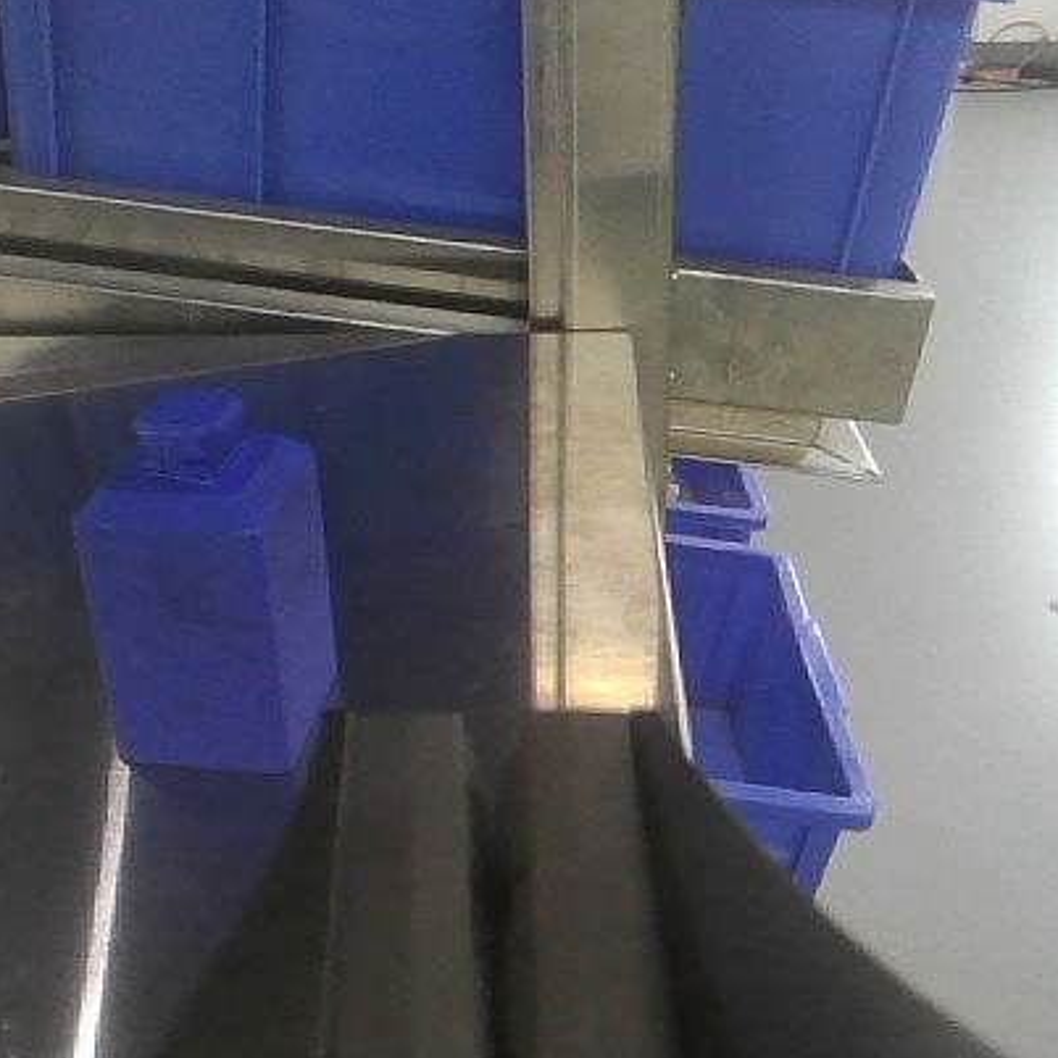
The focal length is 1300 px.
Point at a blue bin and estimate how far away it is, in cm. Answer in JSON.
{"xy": [767, 711], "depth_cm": 115.9}
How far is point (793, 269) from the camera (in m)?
0.628
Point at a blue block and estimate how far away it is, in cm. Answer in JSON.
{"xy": [206, 569], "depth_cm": 29.7}
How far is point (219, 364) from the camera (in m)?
0.564
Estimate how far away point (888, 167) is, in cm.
61.3
